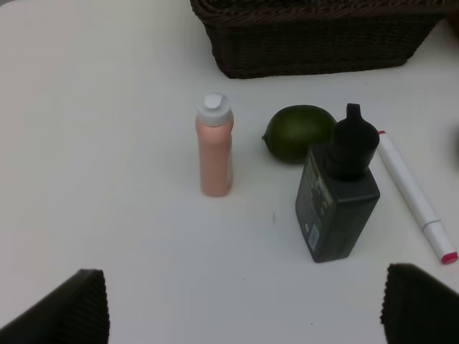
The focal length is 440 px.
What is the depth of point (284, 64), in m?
0.525
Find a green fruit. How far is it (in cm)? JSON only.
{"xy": [298, 125], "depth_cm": 43.1}
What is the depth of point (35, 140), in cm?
47.8
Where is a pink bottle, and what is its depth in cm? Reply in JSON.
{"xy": [214, 118], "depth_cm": 35.1}
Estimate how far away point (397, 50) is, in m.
0.524
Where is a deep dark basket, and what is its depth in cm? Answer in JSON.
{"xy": [260, 37], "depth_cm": 48.1}
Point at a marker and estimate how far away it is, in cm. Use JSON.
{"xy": [429, 222], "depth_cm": 40.8}
